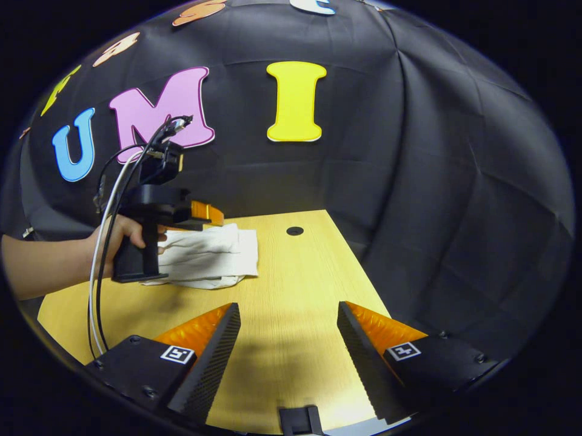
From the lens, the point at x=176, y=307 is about 0.335 metres away.
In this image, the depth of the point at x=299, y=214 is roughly 0.763 metres.
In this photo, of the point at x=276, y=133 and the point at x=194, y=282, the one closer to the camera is the point at x=194, y=282.
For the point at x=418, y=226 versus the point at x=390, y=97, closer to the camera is the point at x=390, y=97.
